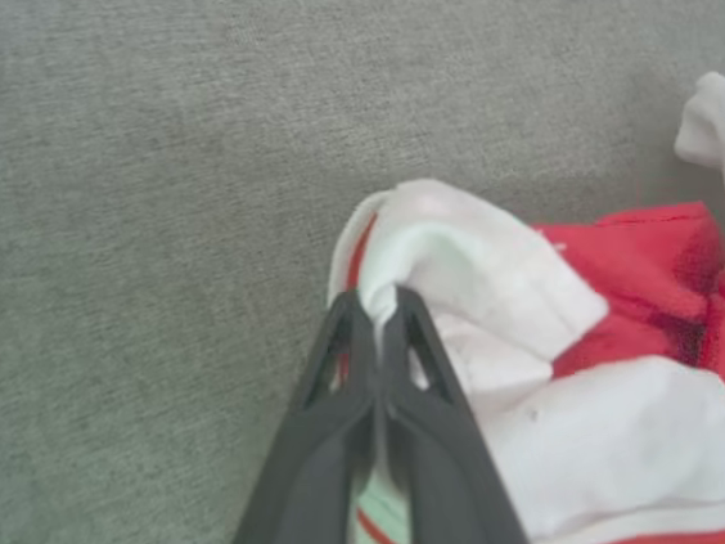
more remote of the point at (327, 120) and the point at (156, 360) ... The point at (327, 120).
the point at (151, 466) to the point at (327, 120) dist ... 11 cm.
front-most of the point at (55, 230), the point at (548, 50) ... The point at (55, 230).
